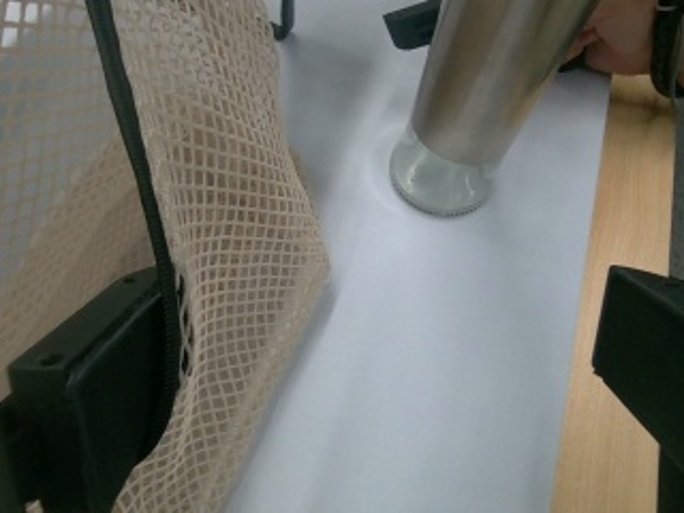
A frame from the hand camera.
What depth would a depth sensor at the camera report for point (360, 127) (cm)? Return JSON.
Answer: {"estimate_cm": 30.2}
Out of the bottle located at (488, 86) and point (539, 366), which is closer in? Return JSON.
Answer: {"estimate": "bottle located at (488, 86)"}
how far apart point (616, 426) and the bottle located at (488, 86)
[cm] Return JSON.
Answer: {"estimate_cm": 18.0}
